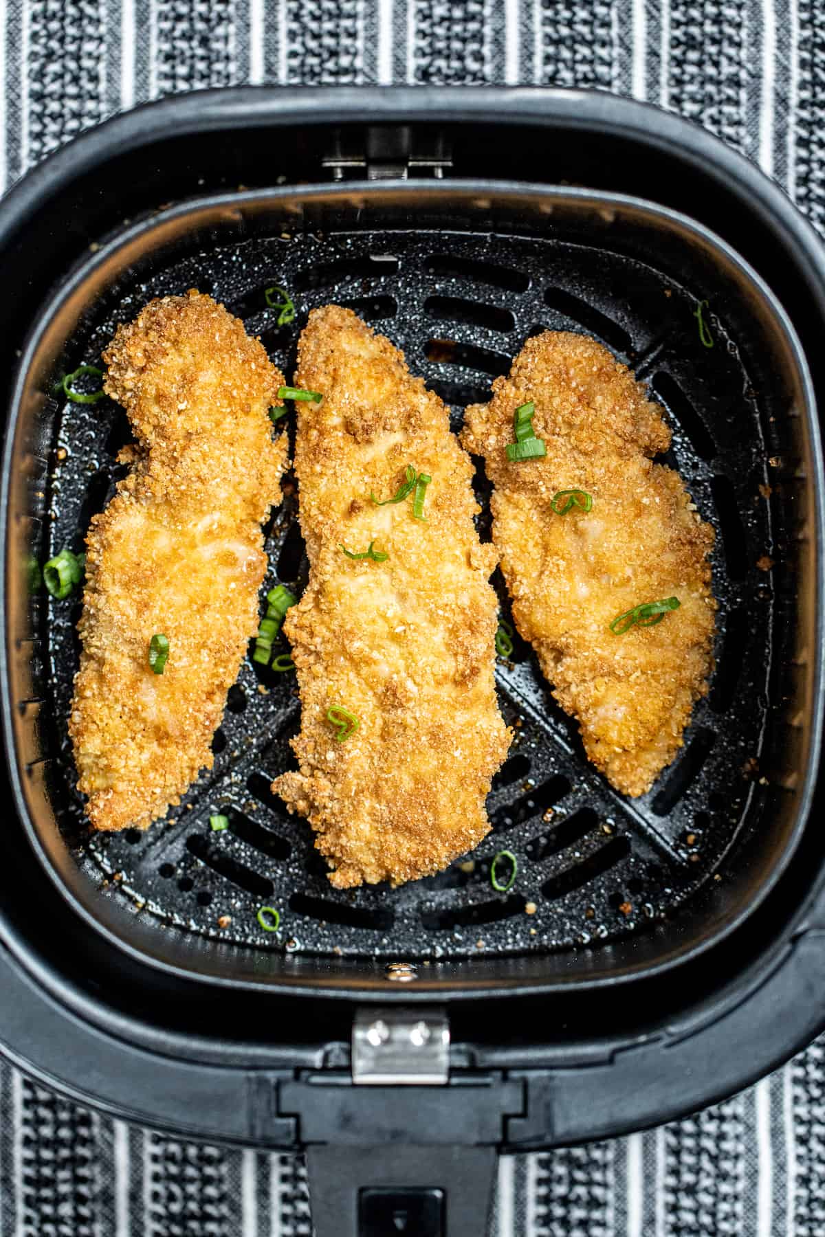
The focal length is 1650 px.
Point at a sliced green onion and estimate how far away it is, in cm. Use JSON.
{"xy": [271, 622], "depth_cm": 47.2}
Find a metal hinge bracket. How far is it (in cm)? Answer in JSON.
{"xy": [388, 154], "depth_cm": 43.5}
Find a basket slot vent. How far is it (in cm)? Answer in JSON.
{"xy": [730, 661], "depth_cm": 47.3}
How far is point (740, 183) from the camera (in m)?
0.425
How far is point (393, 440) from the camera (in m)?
0.459
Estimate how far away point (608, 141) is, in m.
0.427
